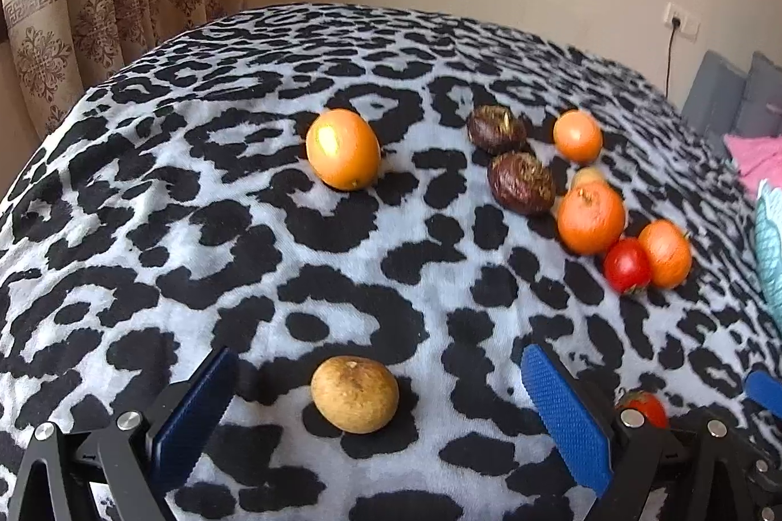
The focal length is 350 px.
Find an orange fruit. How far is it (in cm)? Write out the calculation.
Position in the image: (343, 148)
Endpoints: (307, 149), (379, 149)
Size in pixels = 379 - 307 = 72 px
Physical size ≈ 3.6 cm
Depth = focal length · physical size / size in pixels = 350 · 3.6 / 72 = 17.5 cm
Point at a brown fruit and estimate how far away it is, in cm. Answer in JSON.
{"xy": [520, 181], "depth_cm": 17.4}
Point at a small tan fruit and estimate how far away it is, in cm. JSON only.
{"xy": [355, 392], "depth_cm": 9.7}
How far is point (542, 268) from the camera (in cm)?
16.0
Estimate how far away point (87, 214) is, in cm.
14.8
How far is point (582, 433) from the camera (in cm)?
6.5
